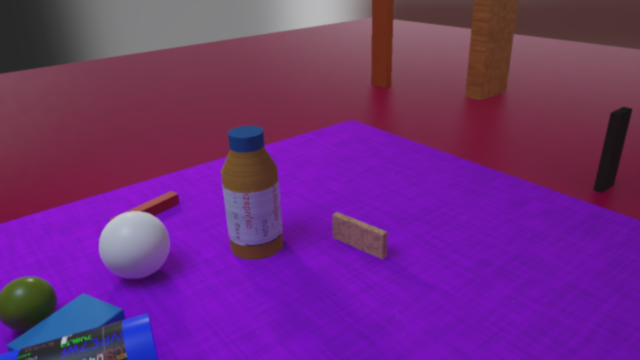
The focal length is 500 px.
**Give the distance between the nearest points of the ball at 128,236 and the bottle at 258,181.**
approximately 2.0 inches

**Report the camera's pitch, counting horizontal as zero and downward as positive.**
approximately 25°

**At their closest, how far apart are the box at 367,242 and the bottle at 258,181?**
approximately 1.9 inches

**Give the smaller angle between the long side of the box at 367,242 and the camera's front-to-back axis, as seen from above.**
approximately 47°

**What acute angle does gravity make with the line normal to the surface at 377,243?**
approximately 90°

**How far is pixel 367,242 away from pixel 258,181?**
approximately 4.4 inches

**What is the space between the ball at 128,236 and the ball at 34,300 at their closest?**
approximately 1.6 inches

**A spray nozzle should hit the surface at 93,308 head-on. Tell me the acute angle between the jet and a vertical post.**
approximately 0°

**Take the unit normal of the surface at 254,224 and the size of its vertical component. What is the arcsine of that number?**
approximately 0°

